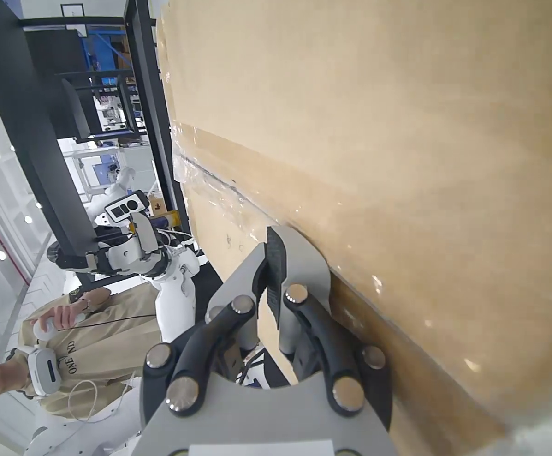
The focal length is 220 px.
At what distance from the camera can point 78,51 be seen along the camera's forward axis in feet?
6.86

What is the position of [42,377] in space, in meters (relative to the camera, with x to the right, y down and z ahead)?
(-0.765, 0.489, 0.654)

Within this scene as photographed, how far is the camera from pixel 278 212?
122mm

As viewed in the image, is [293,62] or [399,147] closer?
[399,147]

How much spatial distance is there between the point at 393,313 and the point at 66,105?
6.036 ft

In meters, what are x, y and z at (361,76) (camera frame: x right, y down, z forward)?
(0.026, -0.046, 0.067)

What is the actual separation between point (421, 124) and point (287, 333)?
3.13 inches

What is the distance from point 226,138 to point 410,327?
0.473 feet

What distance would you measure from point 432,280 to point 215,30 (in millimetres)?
165

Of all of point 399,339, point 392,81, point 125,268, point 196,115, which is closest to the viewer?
point 392,81

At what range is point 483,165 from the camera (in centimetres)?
4.8

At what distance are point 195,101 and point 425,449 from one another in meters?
0.25

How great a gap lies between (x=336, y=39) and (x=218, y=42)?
0.09 m

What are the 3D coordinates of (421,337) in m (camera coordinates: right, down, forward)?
(0.049, 0.037, 0.072)

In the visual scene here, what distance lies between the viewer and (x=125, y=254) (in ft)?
1.18

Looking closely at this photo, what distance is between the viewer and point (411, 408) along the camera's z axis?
0.08 m

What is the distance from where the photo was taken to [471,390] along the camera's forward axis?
0.06 meters

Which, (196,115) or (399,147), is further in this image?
(196,115)

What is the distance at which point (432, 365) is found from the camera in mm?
71

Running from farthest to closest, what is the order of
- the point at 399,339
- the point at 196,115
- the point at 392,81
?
the point at 196,115
the point at 399,339
the point at 392,81

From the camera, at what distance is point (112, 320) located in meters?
0.83

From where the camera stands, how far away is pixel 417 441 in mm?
83

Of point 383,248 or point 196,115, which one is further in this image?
point 196,115
